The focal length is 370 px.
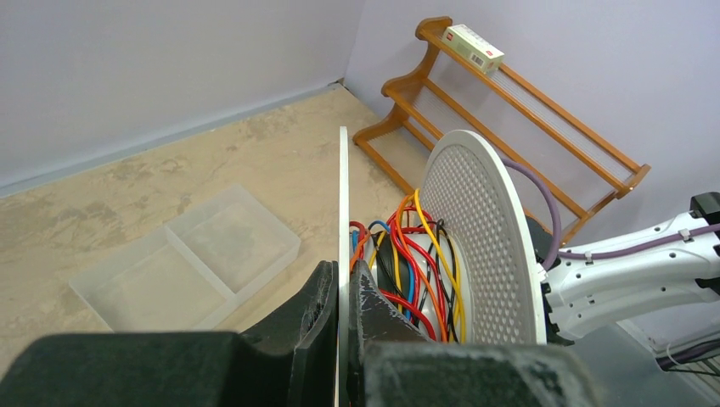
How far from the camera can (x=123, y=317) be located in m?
0.533

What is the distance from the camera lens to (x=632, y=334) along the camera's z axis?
0.777m

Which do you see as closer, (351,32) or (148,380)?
(148,380)

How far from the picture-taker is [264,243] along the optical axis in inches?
26.47

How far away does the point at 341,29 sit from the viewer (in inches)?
36.86

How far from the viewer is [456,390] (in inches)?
1.19

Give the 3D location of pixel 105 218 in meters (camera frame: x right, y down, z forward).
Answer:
(-0.444, 0.019, 0.618)

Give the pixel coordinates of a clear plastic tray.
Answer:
[187,263]

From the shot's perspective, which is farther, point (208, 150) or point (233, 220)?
point (208, 150)

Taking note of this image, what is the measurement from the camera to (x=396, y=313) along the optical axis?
0.090m

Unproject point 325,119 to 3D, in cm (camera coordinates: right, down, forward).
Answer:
(-10.2, -22.6, 93.8)

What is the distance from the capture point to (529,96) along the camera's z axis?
723 millimetres

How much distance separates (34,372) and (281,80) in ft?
3.155

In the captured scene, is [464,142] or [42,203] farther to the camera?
[42,203]

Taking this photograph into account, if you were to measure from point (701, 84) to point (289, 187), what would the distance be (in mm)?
738

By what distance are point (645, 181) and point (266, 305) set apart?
0.724m

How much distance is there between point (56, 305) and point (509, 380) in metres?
0.681

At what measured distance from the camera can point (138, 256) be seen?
1.892 ft
